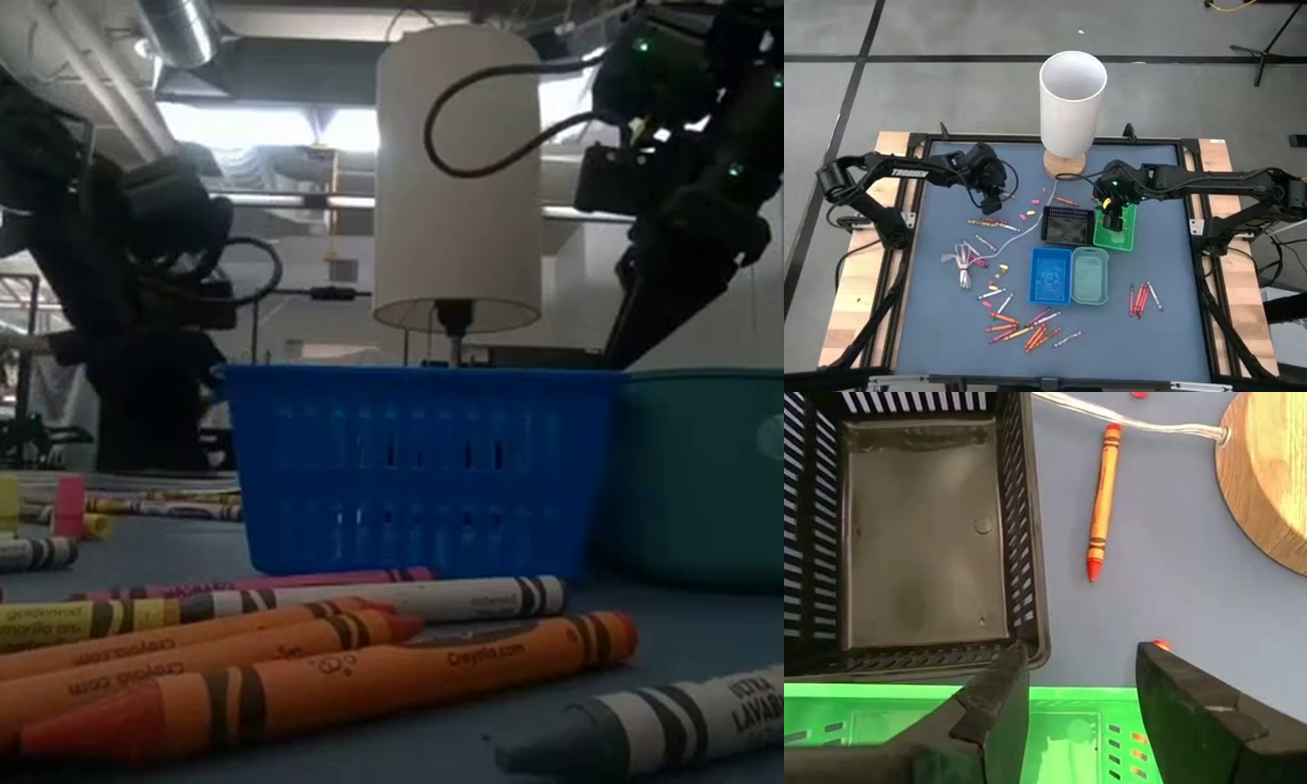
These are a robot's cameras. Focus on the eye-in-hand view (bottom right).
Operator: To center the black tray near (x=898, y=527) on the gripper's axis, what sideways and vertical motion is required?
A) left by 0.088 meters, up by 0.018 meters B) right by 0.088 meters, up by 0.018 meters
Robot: A) left by 0.088 meters, up by 0.018 meters
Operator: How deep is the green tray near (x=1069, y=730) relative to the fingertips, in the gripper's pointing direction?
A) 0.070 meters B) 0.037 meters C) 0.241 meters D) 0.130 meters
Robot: A) 0.070 meters
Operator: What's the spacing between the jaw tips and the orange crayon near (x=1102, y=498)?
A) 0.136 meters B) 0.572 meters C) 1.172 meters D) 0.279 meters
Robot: A) 0.136 meters
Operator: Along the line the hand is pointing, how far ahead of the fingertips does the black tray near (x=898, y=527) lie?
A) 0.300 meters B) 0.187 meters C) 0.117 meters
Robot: C) 0.117 meters
